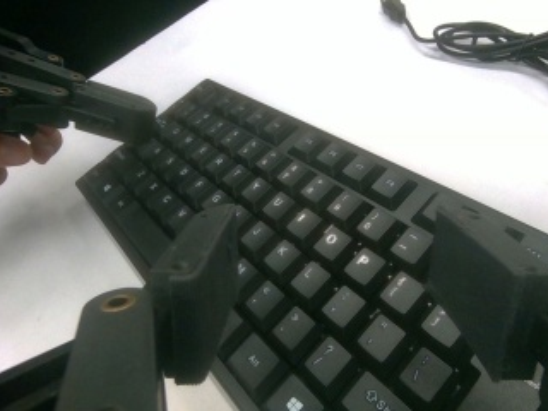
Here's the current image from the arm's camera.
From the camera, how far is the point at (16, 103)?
18.9 cm
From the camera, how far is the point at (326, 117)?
24.9 cm
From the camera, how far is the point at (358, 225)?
16.9 cm
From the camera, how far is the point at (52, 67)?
21.3 cm
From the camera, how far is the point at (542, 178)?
16.9 cm
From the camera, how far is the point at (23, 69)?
20.7 cm
